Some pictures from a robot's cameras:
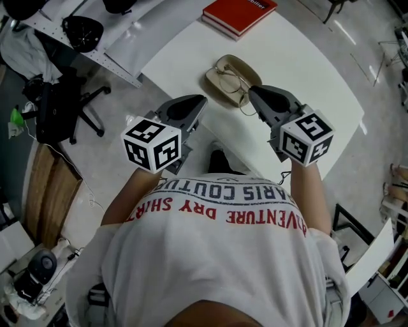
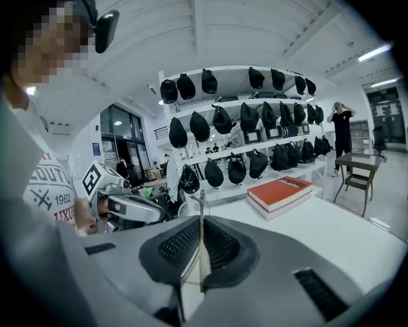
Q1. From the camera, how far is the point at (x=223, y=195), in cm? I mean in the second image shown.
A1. 83.6 cm

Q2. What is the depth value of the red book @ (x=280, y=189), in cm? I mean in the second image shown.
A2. 32.5 cm

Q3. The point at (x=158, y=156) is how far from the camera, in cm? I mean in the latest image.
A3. 577.8 cm

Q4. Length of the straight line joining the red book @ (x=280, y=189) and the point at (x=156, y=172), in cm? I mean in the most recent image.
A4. 538.3 cm

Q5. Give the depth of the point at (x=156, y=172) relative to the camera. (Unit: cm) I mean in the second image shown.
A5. 486.6 cm

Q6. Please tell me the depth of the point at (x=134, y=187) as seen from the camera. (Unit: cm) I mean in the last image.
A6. 299.4 cm

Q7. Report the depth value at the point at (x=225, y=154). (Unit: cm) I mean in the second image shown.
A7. 79.2 cm

